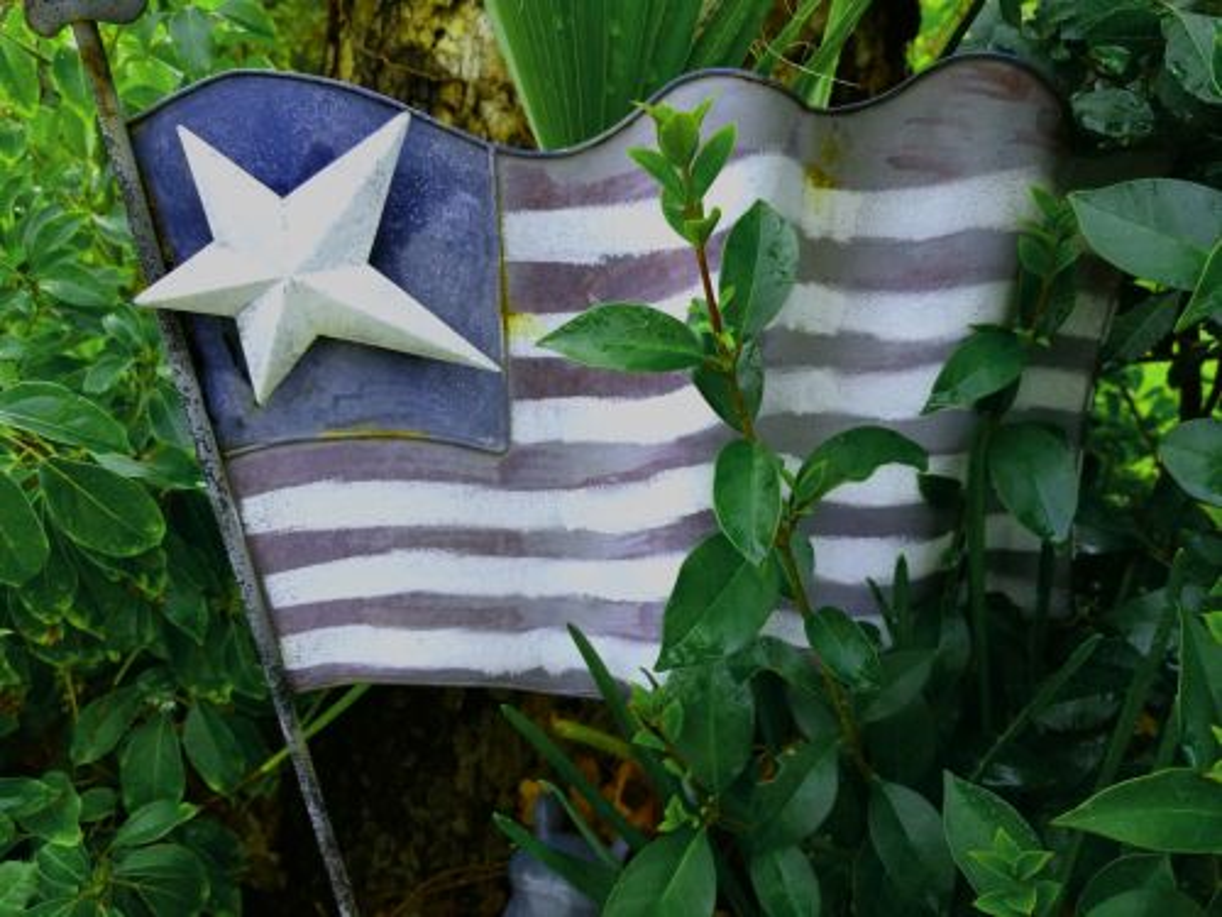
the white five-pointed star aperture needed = 11 cm.
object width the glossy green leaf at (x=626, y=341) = 2 cm.
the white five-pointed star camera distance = 74 cm.
